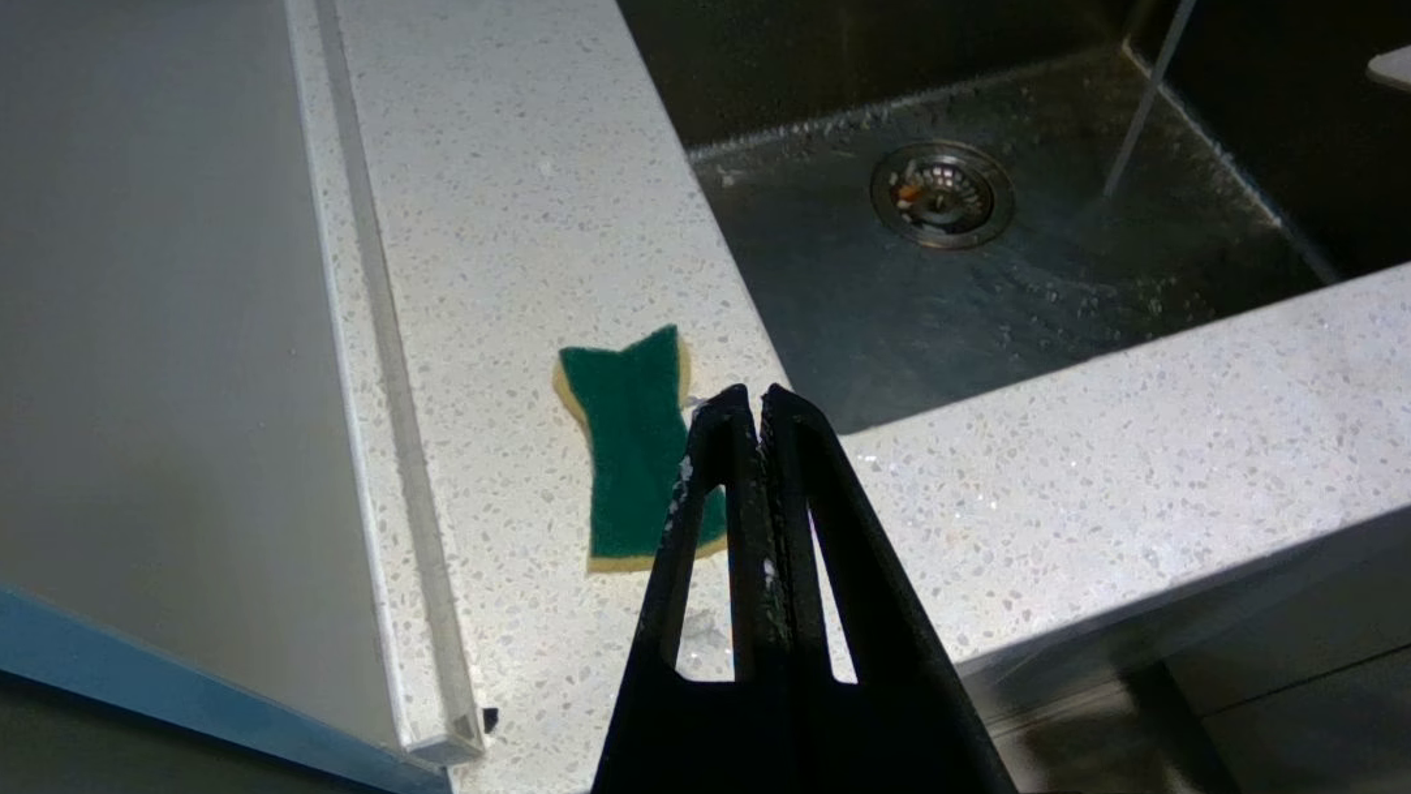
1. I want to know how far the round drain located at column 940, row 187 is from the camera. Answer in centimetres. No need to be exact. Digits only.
71
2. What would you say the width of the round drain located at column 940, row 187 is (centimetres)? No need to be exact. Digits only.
12
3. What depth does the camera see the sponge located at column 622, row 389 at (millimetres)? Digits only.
350
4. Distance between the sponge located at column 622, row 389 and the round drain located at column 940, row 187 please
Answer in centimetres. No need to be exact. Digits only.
48
